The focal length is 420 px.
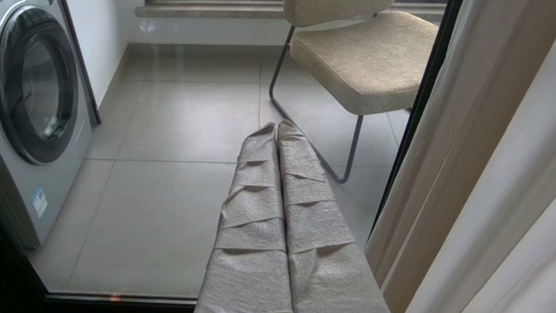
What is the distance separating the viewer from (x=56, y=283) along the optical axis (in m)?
1.068

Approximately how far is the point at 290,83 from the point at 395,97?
58.2cm

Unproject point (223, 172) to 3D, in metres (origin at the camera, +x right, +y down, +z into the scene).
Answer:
(-0.178, 0.053, 1.344)

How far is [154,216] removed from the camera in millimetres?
1215

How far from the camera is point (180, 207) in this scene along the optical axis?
1.241 meters

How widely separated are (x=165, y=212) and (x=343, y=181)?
55.5 cm

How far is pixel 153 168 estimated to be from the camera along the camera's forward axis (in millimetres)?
1342

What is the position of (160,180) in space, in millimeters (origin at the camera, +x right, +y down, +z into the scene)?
(-377, 75, 1313)

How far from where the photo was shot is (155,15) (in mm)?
1660

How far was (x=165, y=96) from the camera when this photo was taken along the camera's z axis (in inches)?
62.47

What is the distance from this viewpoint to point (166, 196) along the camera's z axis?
1269mm

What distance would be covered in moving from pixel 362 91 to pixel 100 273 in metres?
0.863

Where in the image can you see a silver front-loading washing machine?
[1,78]

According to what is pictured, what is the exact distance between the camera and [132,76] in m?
1.666
